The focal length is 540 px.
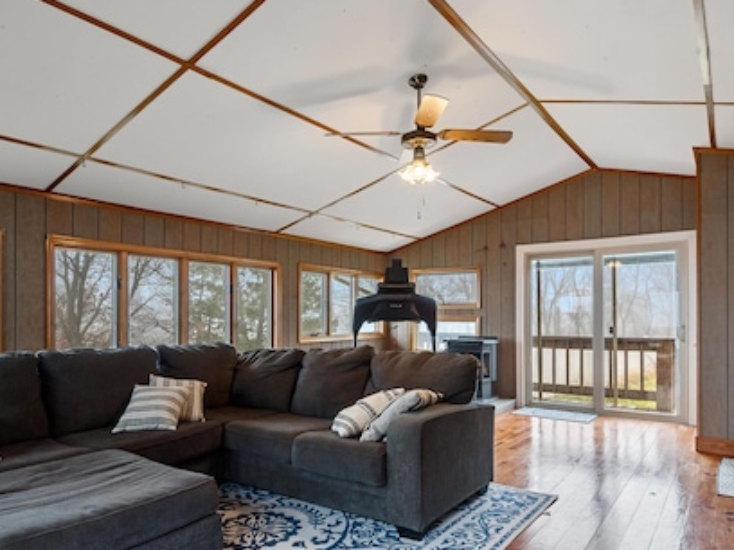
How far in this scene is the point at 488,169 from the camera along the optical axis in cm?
576

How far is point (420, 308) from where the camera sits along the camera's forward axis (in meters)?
5.27

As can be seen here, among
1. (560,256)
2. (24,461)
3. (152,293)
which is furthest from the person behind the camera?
(560,256)

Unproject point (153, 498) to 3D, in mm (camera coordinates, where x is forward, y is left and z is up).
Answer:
(2103, 867, -913)

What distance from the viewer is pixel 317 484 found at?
3106 mm

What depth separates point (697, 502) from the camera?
333 centimetres

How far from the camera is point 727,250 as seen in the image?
4.59m

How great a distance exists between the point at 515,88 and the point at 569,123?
101 centimetres

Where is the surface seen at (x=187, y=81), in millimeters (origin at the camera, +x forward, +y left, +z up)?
(3342, 1097, 1173)

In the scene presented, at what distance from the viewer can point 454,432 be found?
3041mm

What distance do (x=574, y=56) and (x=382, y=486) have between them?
282cm

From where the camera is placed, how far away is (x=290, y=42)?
10.2ft

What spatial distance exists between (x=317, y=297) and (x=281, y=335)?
2.99ft

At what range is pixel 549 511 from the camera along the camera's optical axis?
3170 millimetres

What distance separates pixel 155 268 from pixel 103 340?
2.94 ft

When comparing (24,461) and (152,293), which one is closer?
(24,461)

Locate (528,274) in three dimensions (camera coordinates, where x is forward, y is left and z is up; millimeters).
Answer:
(7015, -2090, -4)

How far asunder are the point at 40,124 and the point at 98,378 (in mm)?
1688

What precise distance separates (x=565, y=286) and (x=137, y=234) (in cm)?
497

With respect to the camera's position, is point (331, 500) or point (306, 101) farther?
point (306, 101)

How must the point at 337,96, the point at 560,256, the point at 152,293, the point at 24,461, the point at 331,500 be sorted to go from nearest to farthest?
the point at 24,461 → the point at 331,500 → the point at 337,96 → the point at 152,293 → the point at 560,256

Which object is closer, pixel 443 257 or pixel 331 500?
pixel 331 500

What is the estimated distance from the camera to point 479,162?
5.52 metres
